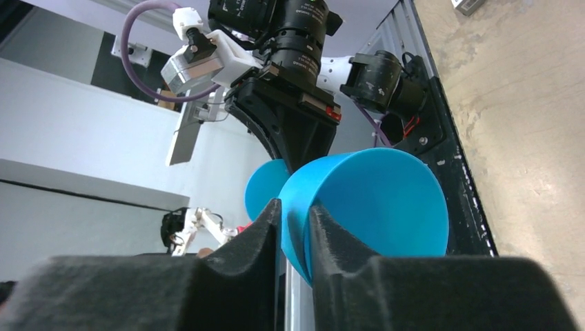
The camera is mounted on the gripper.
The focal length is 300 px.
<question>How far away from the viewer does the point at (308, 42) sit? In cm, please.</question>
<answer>approximately 29.0 cm</answer>
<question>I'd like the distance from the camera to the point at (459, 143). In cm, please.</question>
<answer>approximately 44.9 cm</answer>
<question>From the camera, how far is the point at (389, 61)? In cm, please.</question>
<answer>approximately 45.5 cm</answer>
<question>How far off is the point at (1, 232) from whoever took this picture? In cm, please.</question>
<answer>approximately 210.1 cm</answer>
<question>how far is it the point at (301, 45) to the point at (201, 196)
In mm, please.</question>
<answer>approximately 2536 mm</answer>
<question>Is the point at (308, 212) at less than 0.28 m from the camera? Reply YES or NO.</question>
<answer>YES</answer>
